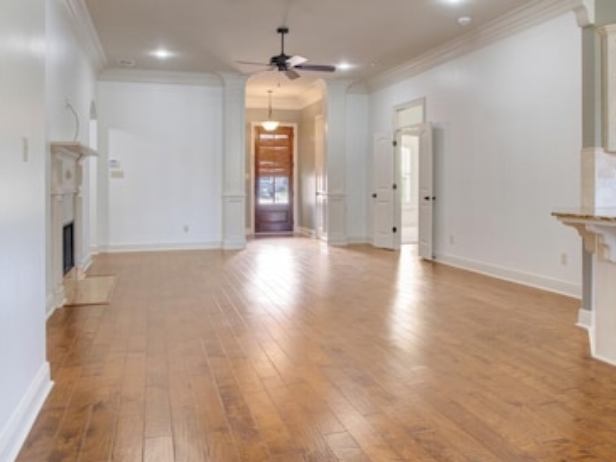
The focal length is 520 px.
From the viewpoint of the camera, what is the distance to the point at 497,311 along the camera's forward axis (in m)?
4.59

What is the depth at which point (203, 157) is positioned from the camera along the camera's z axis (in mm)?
8727

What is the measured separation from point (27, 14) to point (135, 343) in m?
2.22

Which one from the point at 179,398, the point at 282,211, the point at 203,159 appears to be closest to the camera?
the point at 179,398

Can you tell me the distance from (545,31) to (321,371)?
429 centimetres

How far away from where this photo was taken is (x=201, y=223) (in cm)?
882

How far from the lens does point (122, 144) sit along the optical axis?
8.29m

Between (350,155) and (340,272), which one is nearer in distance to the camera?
(340,272)

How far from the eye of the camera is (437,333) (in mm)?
3920

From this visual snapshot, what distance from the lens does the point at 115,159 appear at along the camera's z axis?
27.1ft

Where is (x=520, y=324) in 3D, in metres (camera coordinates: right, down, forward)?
(1.68, 0.73, 4.17)

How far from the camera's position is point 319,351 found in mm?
3468

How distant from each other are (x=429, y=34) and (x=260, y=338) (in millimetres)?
4521

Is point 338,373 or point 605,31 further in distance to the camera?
point 605,31

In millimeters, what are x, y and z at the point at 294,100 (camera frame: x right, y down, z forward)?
(-310, -2957, 11466)

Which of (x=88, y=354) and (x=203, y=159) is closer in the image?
(x=88, y=354)

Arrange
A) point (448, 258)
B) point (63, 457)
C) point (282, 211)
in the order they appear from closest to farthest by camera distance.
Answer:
point (63, 457) < point (448, 258) < point (282, 211)

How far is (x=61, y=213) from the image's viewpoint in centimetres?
490

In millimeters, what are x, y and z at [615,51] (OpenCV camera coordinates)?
(2269, -1333, 3769)

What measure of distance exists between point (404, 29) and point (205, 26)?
2377 mm

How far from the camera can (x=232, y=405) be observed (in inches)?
104

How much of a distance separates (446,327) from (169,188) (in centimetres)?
585

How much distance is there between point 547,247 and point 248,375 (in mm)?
3706
